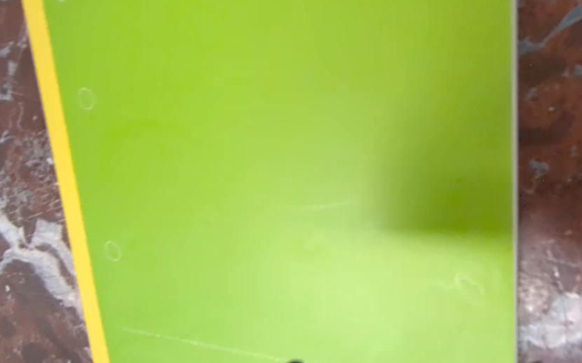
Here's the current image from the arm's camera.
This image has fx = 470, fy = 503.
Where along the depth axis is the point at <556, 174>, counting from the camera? approx. 108 millimetres
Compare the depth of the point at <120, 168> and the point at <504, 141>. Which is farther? the point at <120, 168>
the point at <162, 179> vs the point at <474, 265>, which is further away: the point at <162, 179>
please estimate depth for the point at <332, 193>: approx. 135 millimetres
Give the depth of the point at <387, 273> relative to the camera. approx. 135 millimetres
